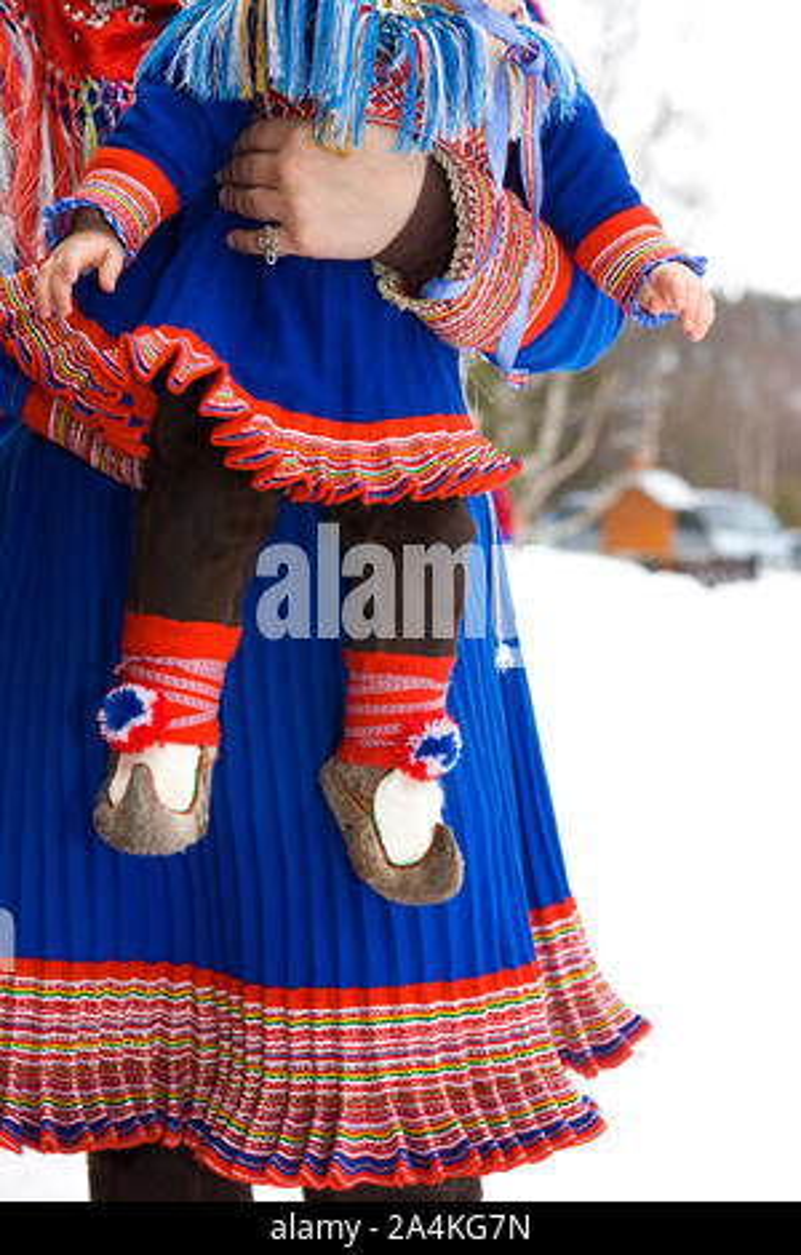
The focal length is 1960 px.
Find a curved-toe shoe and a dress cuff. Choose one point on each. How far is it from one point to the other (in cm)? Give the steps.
Curved-toe shoe: at (372, 847), depth: about 126.2 cm
Dress cuff: at (118, 198), depth: about 121.2 cm
Difference in the image plane: about 43.5 cm
Depth difference = 126.2 - 121.2 = 5.0 cm
Distance = sqrt(difference in the image plane^2 + depth difference^2) = sqrt(43.5^2 + 5.0^2) = 43.8 cm
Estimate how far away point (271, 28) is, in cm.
121.3
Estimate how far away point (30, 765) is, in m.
1.382
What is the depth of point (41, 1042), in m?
1.363
